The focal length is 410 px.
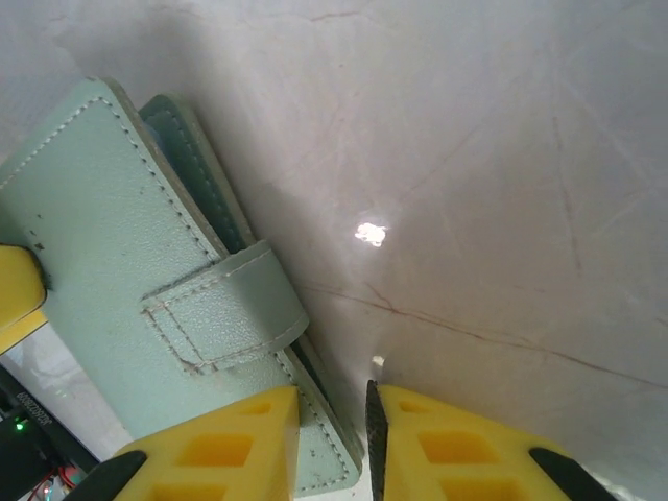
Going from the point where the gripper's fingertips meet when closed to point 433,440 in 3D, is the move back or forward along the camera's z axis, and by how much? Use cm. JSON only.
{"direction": "back", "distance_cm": 2.3}

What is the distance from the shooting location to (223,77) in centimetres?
8.3

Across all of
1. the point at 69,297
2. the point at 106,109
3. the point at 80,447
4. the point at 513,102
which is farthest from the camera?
the point at 80,447

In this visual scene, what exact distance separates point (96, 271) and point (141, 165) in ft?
0.107

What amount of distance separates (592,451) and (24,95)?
181 millimetres

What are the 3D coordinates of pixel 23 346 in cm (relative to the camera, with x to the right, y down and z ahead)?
(-21.6, 6.7, 28.7)

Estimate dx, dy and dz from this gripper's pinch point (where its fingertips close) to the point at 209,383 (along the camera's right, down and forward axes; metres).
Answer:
(-0.030, -0.004, 0.003)

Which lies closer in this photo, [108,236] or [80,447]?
[108,236]

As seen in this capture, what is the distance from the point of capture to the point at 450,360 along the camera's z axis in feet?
0.263

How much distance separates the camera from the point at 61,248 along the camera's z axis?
9.7 centimetres

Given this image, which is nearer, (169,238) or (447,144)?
(447,144)

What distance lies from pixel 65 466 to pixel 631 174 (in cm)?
43.1

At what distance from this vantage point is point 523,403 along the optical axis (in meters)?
0.075

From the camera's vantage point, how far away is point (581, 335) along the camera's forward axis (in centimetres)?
6.3

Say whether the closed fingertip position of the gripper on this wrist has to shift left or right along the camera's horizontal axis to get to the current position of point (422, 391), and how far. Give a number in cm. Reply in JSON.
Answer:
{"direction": "right", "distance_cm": 1.8}

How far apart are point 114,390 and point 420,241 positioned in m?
0.095

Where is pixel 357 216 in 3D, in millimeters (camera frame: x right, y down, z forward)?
(5, -7, 78)

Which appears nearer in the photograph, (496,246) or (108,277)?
(496,246)

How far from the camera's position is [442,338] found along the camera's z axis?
0.079 meters

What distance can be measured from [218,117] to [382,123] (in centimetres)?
3.9

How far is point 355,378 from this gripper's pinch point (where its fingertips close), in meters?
0.009

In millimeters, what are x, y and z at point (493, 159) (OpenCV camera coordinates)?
(24, -14, 60)

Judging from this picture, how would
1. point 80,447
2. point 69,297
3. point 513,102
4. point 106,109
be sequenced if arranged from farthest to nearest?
point 80,447 → point 69,297 → point 106,109 → point 513,102

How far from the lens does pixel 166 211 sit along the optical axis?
81 millimetres

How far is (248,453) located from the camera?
6.8cm

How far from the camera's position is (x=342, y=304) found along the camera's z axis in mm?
90

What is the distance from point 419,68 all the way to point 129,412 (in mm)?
115
